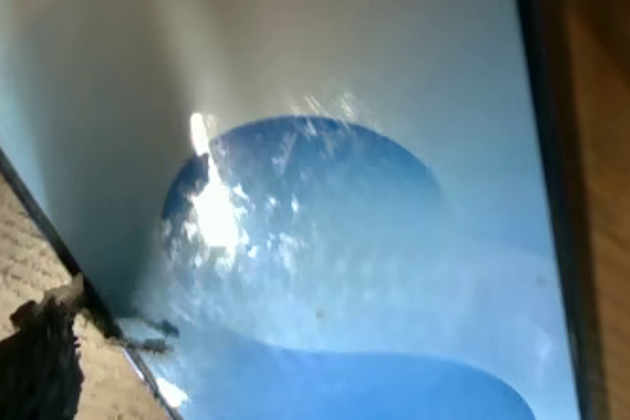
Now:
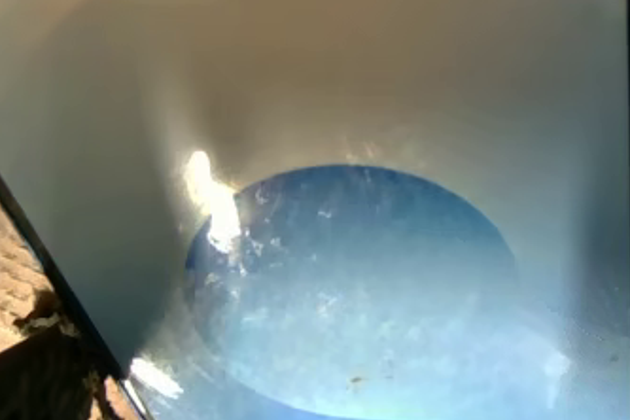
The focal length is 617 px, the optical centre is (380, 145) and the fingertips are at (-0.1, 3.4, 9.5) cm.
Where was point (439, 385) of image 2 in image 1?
[392, 315]
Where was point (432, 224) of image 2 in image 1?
[370, 165]
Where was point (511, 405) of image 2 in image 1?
[457, 331]
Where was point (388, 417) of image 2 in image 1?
[352, 348]
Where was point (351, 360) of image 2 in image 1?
[314, 296]
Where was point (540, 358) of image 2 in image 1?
[478, 286]
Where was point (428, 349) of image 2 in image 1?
[380, 281]
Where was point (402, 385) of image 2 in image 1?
[360, 317]
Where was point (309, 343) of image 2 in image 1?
[275, 282]
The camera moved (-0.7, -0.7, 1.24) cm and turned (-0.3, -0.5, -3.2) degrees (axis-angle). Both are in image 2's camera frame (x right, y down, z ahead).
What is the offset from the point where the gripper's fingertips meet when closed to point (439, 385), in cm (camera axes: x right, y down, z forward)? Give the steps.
Match in image 1: (392, 315)
Lens distortion: small
With the camera's turn undone = (392, 315) rotated by (0.3, 0.5, 3.2) degrees = (388, 312)
Disparity in y = 312 − 385 = -73 px
Pixels from centre = 312 − 145 = 167 px
Depth = (focal length × move down − pixels from centre × move ahead) ÷ disparity = (617 × (-0.7) − 167 × 1.24) ÷ (-73) = (-431.9 − 207.08) ÷ (-73) = -638.98 ÷ (-73) = 8.8 cm
Right of the camera = (x − centre x) × depth ÷ focal length = (439 − 380) × 8.8 ÷ 617 = 0.8 cm
Down from the camera = (y − centre y) × depth ÷ focal length = (385 − 145) × 8.8 ÷ 617 = 3.4 cm
From the fingertips = (right, down, depth) − fingertips = (0.8, 3.4, 8.8) − (-0.1, 3.4, 9.5) = (0.9, 0.0, -0.7) cm
Between the fingers? yes
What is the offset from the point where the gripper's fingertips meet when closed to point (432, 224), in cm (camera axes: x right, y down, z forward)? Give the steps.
Match in image 1: (370, 165)
Lens distortion: small
With the camera's turn undone = (370, 165) rotated by (0.3, 0.5, 3.2) degrees = (374, 161)
Disparity in y = 161 − 224 = -63 px
Pixels from centre = 161 − 145 = 16 px
Depth = (focal length × move down − pixels from centre × move ahead) ÷ disparity = (617 × (-0.7) − 16 × 1.24) ÷ (-63) = (-431.9 − 19.84) ÷ (-63) = -451.74 ÷ (-63) = 7.2 cm
Right of the camera = (x − centre x) × depth ÷ focal length = (432 − 380) × 7.2 ÷ 617 = 0.6 cm
Down from the camera = (y − centre y) × depth ÷ focal length = (224 − 145) × 7.2 ÷ 617 = 0.9 cm
From the fingertips = (right, down, depth) − fingertips = (0.6, 0.9, 7.2) − (-0.1, 3.4, 9.5) = (0.7, -2.5, -2.3) cm
Between the fingers? no
